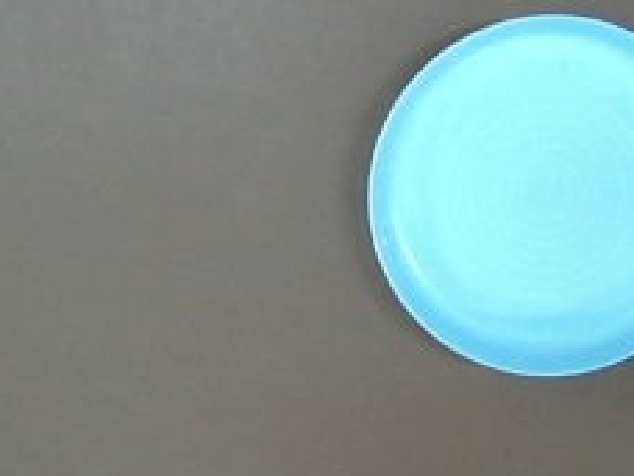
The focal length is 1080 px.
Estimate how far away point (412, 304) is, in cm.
56.6
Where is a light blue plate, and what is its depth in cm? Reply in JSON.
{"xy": [551, 171], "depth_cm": 56.3}
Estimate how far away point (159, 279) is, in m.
0.588
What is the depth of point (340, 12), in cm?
56.0
